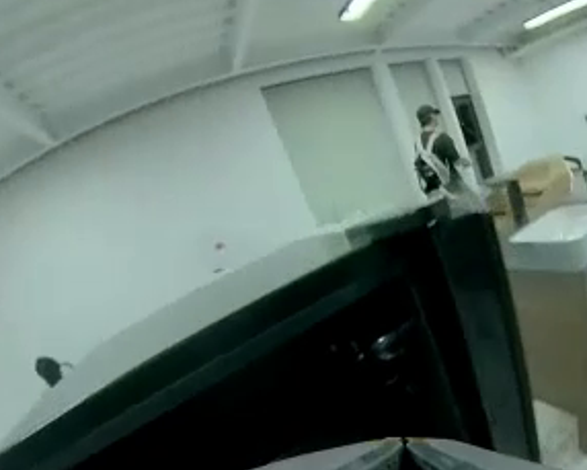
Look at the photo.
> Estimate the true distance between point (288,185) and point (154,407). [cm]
345.4 cm
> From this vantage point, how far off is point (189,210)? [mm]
3305 mm
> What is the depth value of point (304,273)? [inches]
9.1 in
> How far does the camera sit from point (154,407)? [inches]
7.9 in
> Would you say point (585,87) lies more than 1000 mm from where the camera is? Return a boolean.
true
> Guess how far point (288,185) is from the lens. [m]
3.590 m
